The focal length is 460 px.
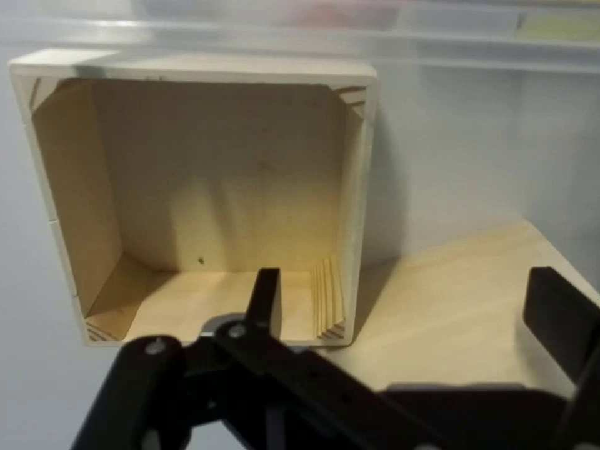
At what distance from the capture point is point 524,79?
0.223m

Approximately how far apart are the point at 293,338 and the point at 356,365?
0.112ft

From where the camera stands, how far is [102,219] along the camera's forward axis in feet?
0.806

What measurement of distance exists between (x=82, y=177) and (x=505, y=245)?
0.224m

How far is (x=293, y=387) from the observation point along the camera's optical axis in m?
0.087

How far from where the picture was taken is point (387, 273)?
0.892 feet

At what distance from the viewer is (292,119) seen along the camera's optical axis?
0.769 feet

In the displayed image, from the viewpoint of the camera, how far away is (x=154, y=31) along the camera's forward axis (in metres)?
0.215

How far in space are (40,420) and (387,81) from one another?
1.100 ft

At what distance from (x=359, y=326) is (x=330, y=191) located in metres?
0.075

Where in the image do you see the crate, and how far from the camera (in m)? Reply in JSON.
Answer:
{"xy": [218, 169], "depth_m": 0.249}

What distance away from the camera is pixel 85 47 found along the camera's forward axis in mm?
218

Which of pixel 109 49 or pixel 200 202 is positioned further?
pixel 200 202

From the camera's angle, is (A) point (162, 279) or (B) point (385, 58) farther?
(A) point (162, 279)

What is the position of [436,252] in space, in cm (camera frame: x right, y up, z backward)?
(8.1, -1.6, -26.8)

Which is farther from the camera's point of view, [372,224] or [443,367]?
[372,224]

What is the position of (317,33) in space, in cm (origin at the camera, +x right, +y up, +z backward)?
(0.8, 9.0, -21.5)

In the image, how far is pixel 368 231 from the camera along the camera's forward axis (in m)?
0.264
